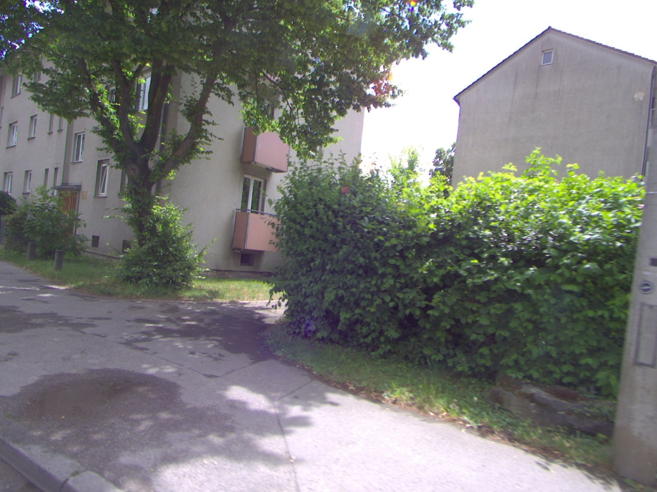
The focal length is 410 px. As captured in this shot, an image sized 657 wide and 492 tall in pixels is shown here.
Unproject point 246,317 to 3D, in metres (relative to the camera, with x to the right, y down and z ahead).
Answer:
(-1.46, 1.21, 7.12)

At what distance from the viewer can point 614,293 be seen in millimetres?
3944

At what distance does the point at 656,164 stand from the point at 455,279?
242 centimetres

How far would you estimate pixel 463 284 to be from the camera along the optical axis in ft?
17.4

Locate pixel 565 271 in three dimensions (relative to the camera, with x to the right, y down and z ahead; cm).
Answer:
(235, 25, 407)

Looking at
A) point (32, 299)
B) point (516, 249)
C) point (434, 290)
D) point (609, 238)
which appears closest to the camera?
point (609, 238)

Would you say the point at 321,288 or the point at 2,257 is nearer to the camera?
the point at 321,288

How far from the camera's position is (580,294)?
402 centimetres

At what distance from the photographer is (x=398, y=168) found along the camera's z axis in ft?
23.1

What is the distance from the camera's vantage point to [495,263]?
5608 mm

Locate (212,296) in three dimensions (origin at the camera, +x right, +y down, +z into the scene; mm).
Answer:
(-2547, 1072, 8844)

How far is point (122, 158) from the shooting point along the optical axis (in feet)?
27.5

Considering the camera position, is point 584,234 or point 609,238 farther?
point 584,234

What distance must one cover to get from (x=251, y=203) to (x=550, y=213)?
1063cm

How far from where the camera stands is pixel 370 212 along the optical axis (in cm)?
528

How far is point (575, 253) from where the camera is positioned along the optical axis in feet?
13.6

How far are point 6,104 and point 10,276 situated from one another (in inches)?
784

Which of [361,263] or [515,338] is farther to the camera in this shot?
[361,263]

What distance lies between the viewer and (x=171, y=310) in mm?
6866

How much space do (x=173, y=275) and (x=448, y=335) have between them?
19.1 ft

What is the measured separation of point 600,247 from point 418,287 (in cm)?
191

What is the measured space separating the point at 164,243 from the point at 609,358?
800 centimetres

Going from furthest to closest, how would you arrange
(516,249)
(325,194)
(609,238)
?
(325,194)
(516,249)
(609,238)
